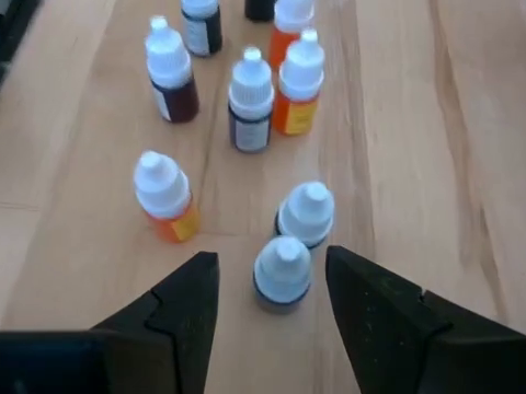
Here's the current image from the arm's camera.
What is the forward (approach-axis) distance from the jaw tips to the small white-capped bottle at (251, 91)? (in cm)
3.9 cm.
Please report the distance between the fingertips and the tiny white-capped bottle at (283, 274). (in cm)
1.0 cm.
Distance and direction, both horizontal and vertical, from the gripper's aim to the small white-capped bottle at (251, 91)? (in cm)
Left: 0.6 cm / up: 4.7 cm.
